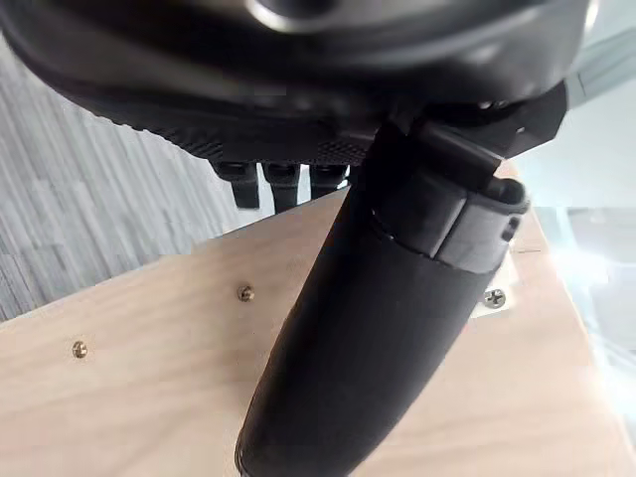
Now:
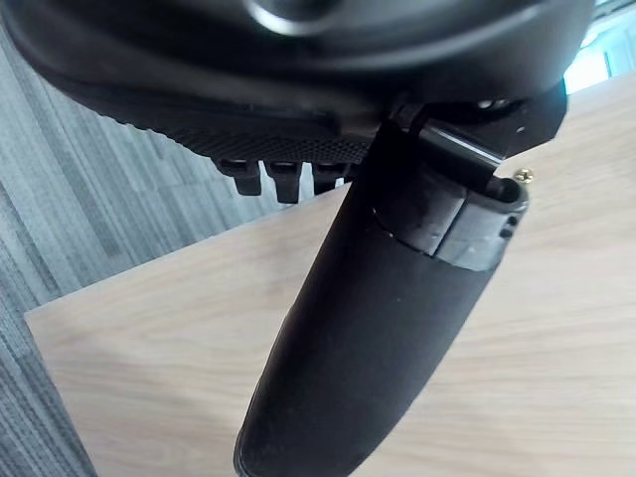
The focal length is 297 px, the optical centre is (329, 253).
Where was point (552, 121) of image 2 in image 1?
on the gripper
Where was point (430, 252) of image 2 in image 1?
moved
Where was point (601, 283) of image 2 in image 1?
out of view
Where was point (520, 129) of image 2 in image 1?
on the gripper
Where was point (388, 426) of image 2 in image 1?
on the gripper
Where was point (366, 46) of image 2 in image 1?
on the gripper
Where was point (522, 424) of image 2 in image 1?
out of view
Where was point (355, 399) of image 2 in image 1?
on the gripper
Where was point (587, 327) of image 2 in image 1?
out of view
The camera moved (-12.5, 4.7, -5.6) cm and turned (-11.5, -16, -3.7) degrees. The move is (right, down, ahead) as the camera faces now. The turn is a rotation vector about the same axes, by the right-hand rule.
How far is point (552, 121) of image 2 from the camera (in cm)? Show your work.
In image 1: it moves with the camera, so can't triangulate
Estimated depth ≈ 6.1 cm
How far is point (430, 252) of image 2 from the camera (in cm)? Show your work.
In image 1: it moved, so can't triangulate
Estimated depth ≈ 5.2 cm
